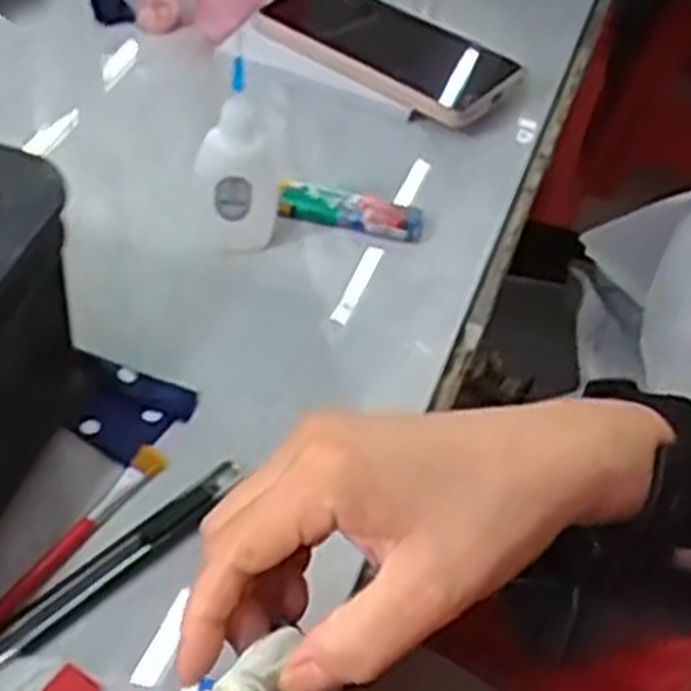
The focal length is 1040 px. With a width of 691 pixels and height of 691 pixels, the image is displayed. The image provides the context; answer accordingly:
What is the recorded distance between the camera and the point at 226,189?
481 mm

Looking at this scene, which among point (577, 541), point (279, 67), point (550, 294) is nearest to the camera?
point (577, 541)

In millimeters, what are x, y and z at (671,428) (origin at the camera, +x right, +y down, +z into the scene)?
(100, 26, 328)

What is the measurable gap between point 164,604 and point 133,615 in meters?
0.012

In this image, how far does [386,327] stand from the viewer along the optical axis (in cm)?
47.6

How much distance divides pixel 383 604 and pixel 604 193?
2.656 ft

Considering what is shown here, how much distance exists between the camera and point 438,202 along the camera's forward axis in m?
0.513

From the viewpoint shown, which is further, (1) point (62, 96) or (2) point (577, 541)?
(1) point (62, 96)

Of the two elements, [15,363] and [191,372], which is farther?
[191,372]

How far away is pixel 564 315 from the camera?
28.67 inches

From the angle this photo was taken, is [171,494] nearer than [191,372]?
Yes

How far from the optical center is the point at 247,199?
48.2 cm

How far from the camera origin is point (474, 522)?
29.8 centimetres

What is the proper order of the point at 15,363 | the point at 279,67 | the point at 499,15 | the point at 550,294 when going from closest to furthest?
the point at 15,363
the point at 279,67
the point at 499,15
the point at 550,294

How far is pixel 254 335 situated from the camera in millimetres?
470

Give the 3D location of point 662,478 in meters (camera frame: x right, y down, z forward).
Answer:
(0.095, 0.040, 0.322)

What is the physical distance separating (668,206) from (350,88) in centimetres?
19.4

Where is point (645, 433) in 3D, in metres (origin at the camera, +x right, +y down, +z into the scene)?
(0.091, 0.027, 0.324)

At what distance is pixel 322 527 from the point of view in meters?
0.296

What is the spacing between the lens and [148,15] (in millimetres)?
610

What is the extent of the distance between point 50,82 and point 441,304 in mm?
271

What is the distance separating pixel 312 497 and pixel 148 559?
4.84 inches

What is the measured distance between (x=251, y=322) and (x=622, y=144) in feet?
1.872
